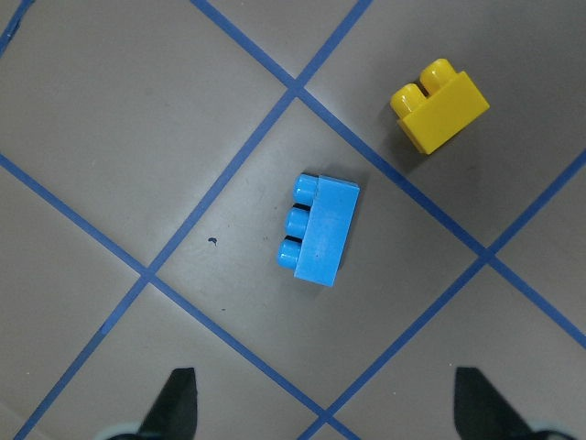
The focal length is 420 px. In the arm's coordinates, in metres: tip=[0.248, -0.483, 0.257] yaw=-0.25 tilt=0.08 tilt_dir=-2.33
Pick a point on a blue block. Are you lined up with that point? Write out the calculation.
Blue block: at (320, 225)
Where the gripper would land: (320, 238)
Gap right in the picture ~ 0.000 m
Gap up in the picture ~ 0.012 m
Picture right, in the arm's axes = (cos(yaw), sin(yaw)) = (cos(-0.25), sin(-0.25)) = (0.969, -0.247)
Picture up, in the arm's axes = (-sin(yaw), cos(yaw)) = (0.247, 0.969)
Move = gap right * picture right + gap up * picture up = 0.000 * (0.969, -0.247) + 0.012 * (0.247, 0.969) = (0.003, 0.012) m
New position = tip + move = (0.248, -0.483) + (0.003, 0.012) = (0.251, -0.471) m
Length of the move = sqrt(0.003**2 + 0.012**2) = 0.012 m
Lined up (within 0.02 m)? 0.012 < 0.02, so yes
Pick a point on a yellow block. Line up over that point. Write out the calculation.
Yellow block: at (430, 119)
Where the gripper would land: (320, 238)
Gap right in the picture ~ 0.093 m
Gap up in the picture ~ 0.102 m
Picture right, in the arm's axes = (cos(yaw), sin(yaw)) = (cos(-0.25), sin(-0.25)) = (0.969, -0.247)
Picture up, in the arm's axes = (-sin(yaw), cos(yaw)) = (0.247, 0.969)
Move = gap right * picture right + gap up * picture up = 0.093 * (0.969, -0.247) + 0.102 * (0.247, 0.969) = (0.115, 0.076) m
New position = tip + move = (0.248, -0.483) + (0.115, 0.076) = (0.363, -0.407) m
Length of the move = sqrt(0.115**2 + 0.076**2) = 0.138 m
Lined up already (within 0.02 m)? 0.138 >= 0.02, so no
